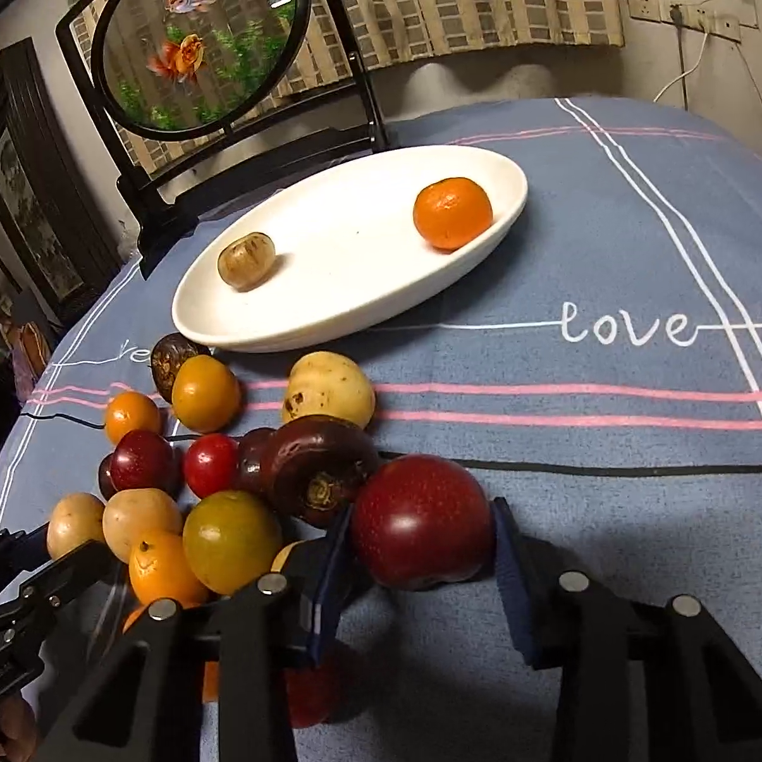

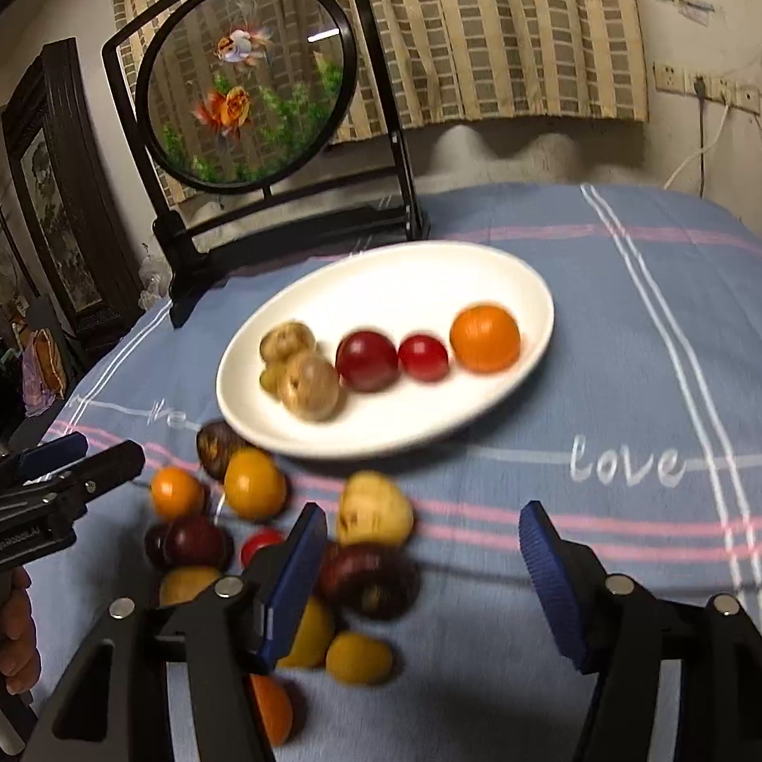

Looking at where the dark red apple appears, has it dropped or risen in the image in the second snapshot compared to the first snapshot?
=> Risen.
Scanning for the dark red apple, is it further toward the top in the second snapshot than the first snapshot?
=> Yes.
